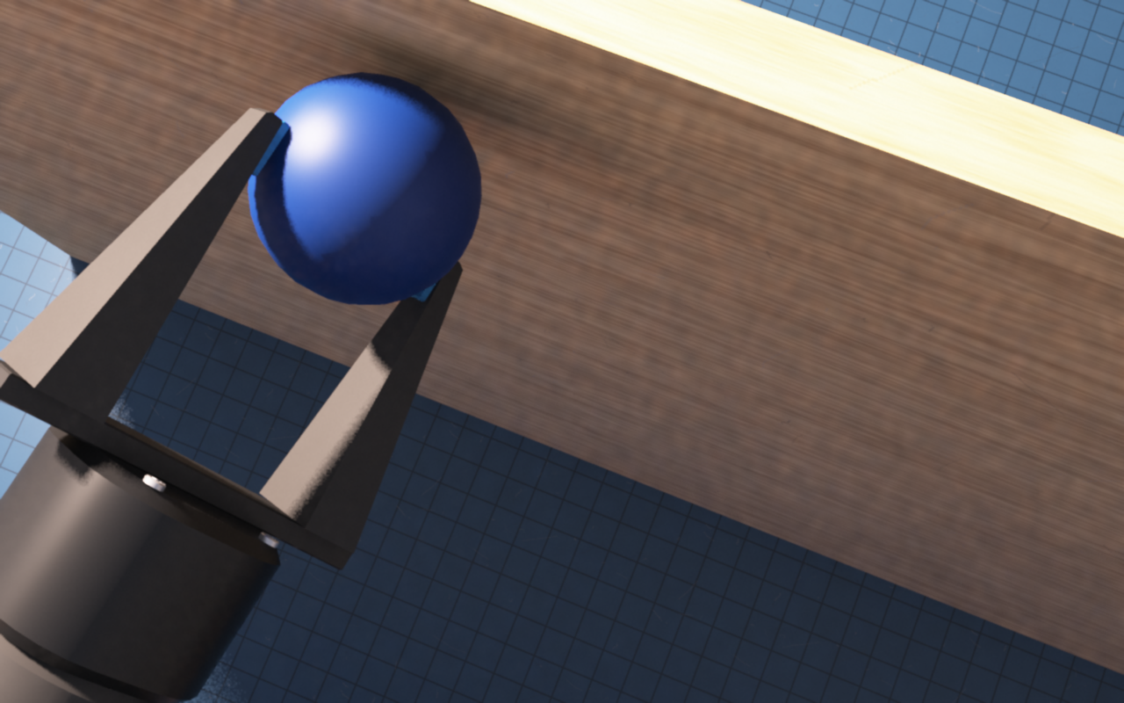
| measured depth of the point at 275,506 | 330 millimetres |
| depth reading for the point at 360,494 | 331 millimetres |
| depth reading for the point at 220,681 | 1060 millimetres |
| distance between the ball at 367,190 and the point at 983,482 | 339 millimetres |
| depth order the ball at 367,190 vs the point at 983,482 - farther | the point at 983,482 |
| farther from viewpoint the point at 75,124 vs the point at 316,284 | the point at 75,124 |
| straight-line distance the point at 316,284 to the point at 360,494 | 57 millimetres |
